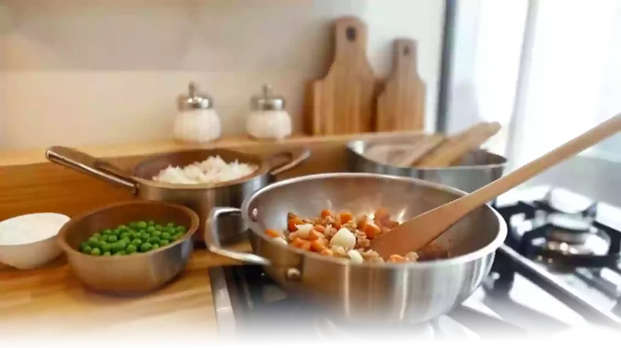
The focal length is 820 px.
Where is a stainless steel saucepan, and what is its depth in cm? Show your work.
Pixel: (366, 279)
Opposite edges: (210, 228), (490, 265)
Span in pixels = √((490 − 210)² + (265 − 228)²) = 282 px
Real span ≈ 31.3 cm
Depth = focal length × real span / span in pixels = 820 × 31.3 / 282 = 91.0 cm
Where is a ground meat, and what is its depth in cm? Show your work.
Pixel: (346, 236)
Opposite edges: (267, 230), (447, 252)
Span in pixels = √((447 − 267)² + (252 − 230)²) = 181 px
Real span ≈ 22.5 cm
Depth = focal length × real span / span in pixels = 820 × 22.5 / 181 = 101.9 cm
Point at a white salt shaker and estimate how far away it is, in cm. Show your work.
Pixel: (196, 117)
Opposite edges: (190, 82), (201, 142)
Span in pixels = √((201 − 190)² + (142 − 82)²) = 61 px
Real span ≈ 9.2 cm
Depth = focal length × real span / span in pixels = 820 × 9.2 / 61 = 123.7 cm
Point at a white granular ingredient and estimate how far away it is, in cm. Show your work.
Pixel: (205, 171)
Opposite edges: (153, 177), (258, 167)
Span in pixels = √((258 − 153)² + (177 − 167)²) = 105 px
Real span ≈ 15.2 cm
Depth = focal length × real span / span in pixels = 820 × 15.2 / 105 = 118.7 cm
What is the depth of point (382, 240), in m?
1.011
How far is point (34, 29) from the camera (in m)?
1.191
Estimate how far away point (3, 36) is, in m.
1.176
